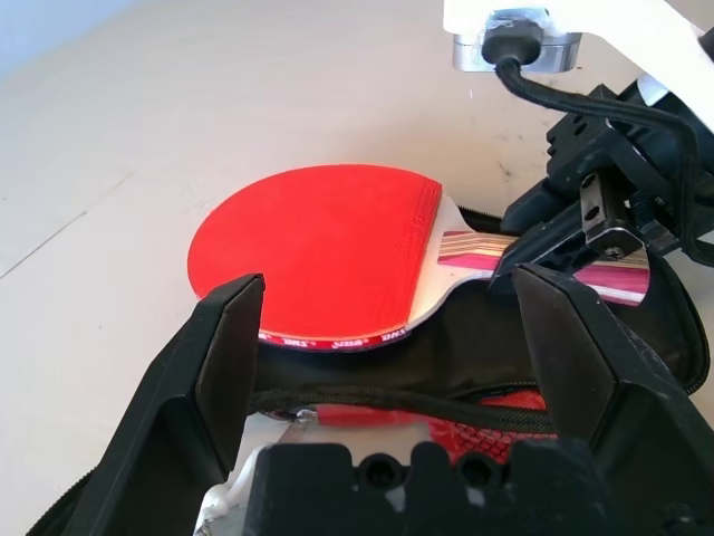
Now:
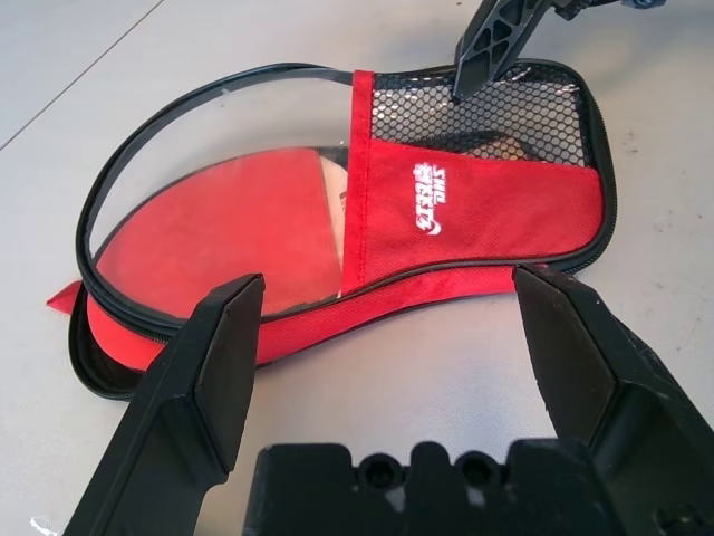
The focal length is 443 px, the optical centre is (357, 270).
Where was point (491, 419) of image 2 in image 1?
hidden
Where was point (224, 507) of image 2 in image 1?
hidden
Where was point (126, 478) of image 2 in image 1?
on the gripper
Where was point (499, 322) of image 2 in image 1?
hidden
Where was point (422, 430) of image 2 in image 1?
hidden
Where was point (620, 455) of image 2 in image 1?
on the gripper
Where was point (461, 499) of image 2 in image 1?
on the gripper
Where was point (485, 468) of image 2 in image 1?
on the gripper
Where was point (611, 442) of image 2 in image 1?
on the gripper
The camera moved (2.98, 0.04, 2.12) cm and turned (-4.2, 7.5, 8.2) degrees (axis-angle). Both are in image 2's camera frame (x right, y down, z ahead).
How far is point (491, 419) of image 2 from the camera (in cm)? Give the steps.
In image 1: hidden, so can't triangulate
Depth ~ 17.8 cm
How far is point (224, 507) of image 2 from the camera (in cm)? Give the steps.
In image 1: hidden, so can't triangulate
Depth ~ 17.4 cm
